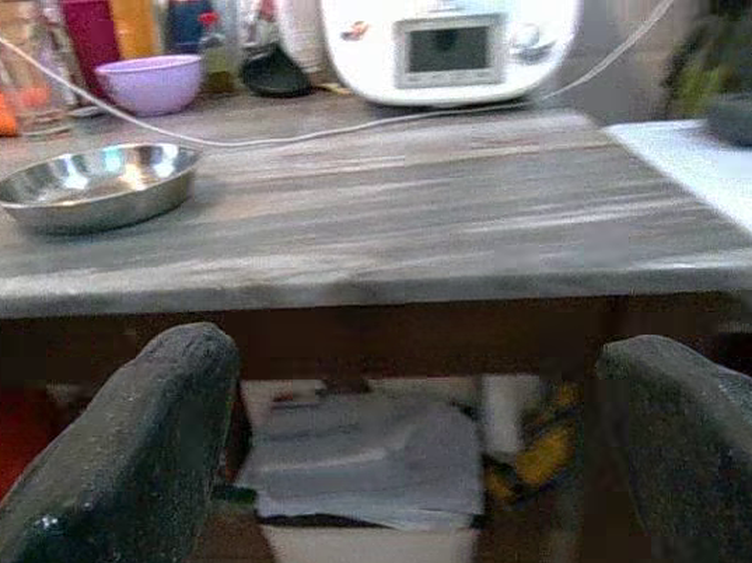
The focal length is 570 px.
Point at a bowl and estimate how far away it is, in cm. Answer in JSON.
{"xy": [94, 184], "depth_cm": 47.5}
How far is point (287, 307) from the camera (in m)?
0.321
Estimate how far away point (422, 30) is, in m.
0.638
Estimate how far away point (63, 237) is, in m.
0.401
